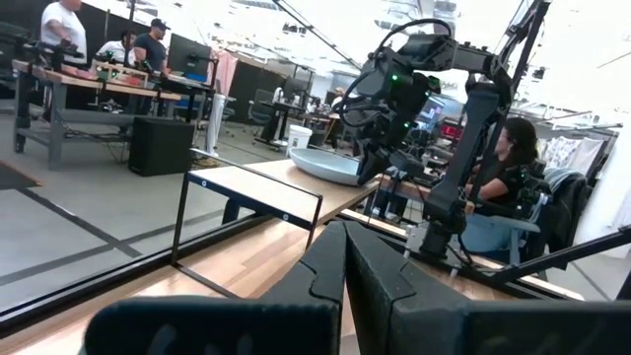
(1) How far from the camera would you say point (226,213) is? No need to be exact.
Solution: 0.7 metres.
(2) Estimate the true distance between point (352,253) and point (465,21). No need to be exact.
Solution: 5.2 metres.
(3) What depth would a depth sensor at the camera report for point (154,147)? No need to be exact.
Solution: 3.3 metres.
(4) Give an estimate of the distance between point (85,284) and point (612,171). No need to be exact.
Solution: 4.8 metres.
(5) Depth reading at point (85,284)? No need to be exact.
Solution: 0.4 metres.
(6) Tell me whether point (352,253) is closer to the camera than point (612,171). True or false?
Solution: True.
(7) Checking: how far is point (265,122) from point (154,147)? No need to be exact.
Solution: 2.1 metres.
